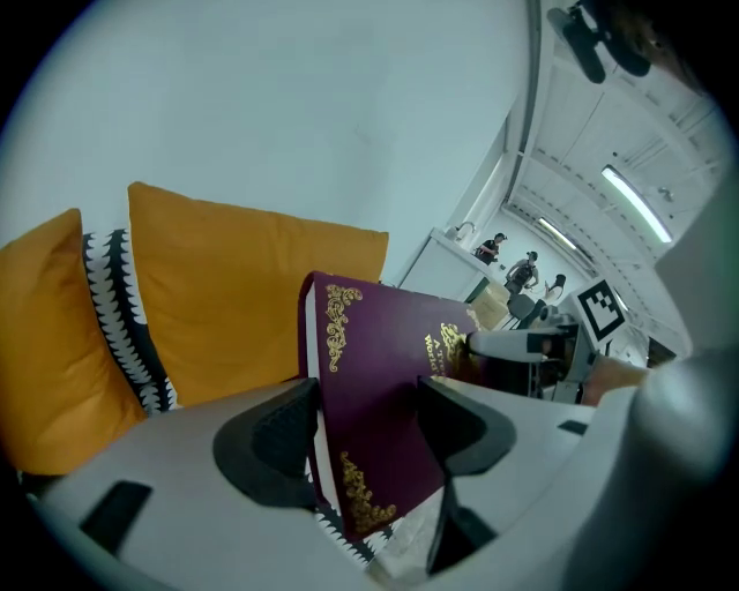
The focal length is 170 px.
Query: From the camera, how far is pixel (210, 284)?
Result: About 7.5 inches.
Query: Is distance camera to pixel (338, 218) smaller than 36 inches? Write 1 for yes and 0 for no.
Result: 1
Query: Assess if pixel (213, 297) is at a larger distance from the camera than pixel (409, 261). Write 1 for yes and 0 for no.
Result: 0
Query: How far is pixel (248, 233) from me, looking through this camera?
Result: About 8.8 inches.
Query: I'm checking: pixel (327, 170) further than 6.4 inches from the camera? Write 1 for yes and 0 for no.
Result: 1
